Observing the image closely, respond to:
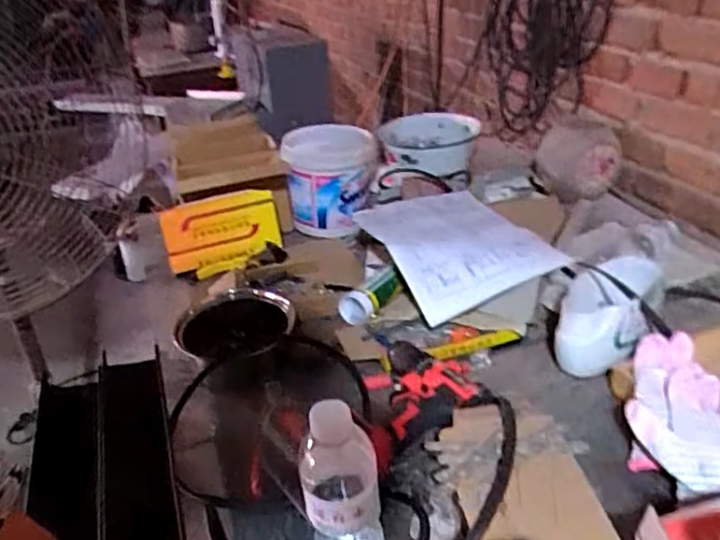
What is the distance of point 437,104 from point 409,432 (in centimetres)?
110.4

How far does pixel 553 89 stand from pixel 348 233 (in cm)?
51.8

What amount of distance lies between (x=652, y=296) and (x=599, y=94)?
19.51 inches

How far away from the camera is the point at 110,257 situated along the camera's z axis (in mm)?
2365

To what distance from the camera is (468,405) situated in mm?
699

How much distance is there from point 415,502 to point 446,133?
873mm

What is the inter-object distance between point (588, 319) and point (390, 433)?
0.937 feet

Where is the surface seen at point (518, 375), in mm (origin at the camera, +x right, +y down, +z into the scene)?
(202, 134, 811)

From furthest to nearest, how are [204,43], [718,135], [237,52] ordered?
[204,43]
[237,52]
[718,135]

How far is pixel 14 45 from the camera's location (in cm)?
204.5

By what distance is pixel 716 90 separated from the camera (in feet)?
3.30

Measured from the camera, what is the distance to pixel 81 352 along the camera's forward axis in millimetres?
1941

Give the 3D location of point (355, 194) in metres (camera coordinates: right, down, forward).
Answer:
(-0.009, -0.132, 1.102)

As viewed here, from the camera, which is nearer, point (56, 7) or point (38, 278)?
point (38, 278)

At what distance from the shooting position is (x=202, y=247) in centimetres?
106.4

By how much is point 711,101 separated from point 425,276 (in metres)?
0.59

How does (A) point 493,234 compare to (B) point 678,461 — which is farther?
(A) point 493,234

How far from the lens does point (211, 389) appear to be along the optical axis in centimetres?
81.9

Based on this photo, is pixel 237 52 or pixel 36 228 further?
pixel 237 52

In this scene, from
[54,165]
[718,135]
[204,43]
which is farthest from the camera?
[204,43]

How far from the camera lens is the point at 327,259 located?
1.06 meters

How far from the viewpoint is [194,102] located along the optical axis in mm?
1828

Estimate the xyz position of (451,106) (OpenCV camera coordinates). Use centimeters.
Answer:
(22.7, -40.9, 157.9)
